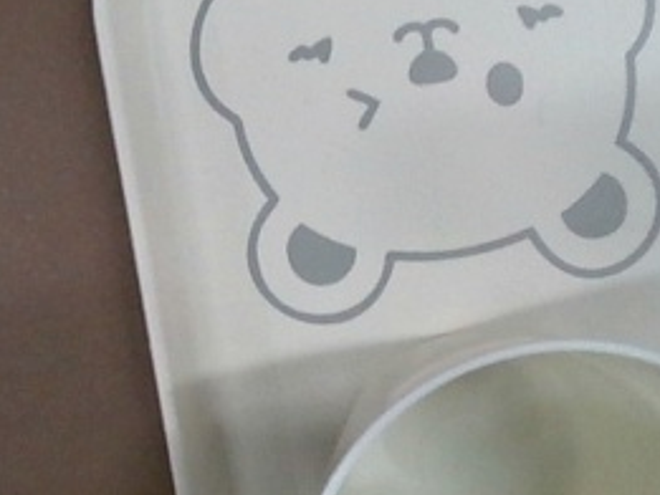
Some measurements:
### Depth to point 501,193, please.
21.9 cm

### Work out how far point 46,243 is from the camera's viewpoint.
22.0 cm

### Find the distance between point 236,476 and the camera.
21.9 cm

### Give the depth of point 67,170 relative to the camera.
21.9 cm

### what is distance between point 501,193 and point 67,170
9.7 cm

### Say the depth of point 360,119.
21.8 cm

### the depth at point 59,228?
22.0 cm

